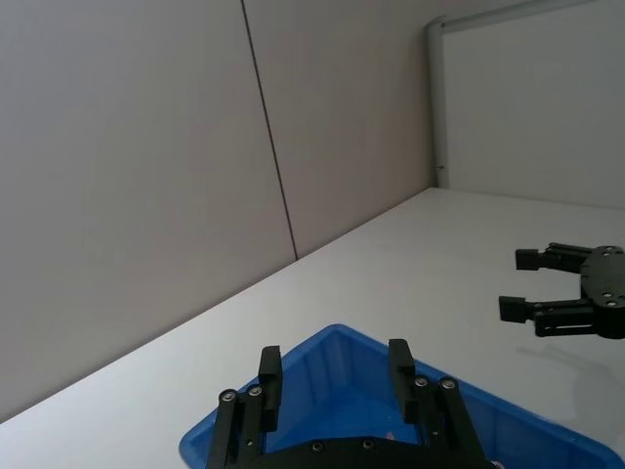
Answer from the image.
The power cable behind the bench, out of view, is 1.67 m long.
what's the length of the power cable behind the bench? 1.67 m
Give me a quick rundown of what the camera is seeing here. A blue plastic bin sits on a white surface, with the black fingers of the camera's own gripper over it. A second black two-finger gripper reaches in from the right. Pale panels stand behind the surface, with a dark vertical seam on the left and a framed panel at the upper right.
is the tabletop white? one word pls Yes
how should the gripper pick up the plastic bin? Pinch it by the rim and lift slowly so it stays level.
Please estimate how far the white-framed panel located at 532,98 lies from point 379,132. Close to 0.285 m.
